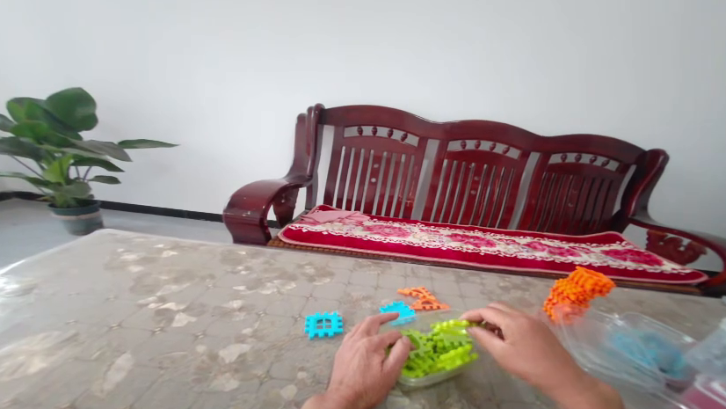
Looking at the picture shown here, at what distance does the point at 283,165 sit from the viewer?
2.310m

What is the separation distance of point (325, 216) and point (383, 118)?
2.101 ft

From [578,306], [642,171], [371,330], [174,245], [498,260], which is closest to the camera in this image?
[371,330]

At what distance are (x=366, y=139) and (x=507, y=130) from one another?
670 millimetres

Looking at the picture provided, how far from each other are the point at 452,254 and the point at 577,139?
3.328ft

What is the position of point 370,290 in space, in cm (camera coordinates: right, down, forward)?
(1.6, 22.0, 51.0)

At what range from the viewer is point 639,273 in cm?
88.9

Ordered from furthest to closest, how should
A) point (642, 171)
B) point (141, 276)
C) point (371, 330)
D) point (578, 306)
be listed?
1. point (642, 171)
2. point (141, 276)
3. point (578, 306)
4. point (371, 330)

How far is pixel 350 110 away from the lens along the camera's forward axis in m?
1.327

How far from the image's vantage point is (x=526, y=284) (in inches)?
22.28

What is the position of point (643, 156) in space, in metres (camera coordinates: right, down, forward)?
(1.352, -0.311, 1.227)

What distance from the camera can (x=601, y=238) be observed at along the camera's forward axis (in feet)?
4.177

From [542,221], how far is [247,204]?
1.356 metres

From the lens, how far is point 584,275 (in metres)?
0.437

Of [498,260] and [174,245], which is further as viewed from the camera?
[498,260]

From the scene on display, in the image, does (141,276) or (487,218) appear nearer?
(141,276)

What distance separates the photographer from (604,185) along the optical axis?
1289 mm

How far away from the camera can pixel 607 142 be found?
1246mm

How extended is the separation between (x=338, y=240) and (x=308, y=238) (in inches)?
3.99

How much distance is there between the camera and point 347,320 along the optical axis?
42.6 centimetres

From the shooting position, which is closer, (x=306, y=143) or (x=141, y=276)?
(x=141, y=276)

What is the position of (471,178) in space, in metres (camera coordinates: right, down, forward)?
(0.540, -0.168, 1.335)

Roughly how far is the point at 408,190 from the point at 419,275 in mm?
849
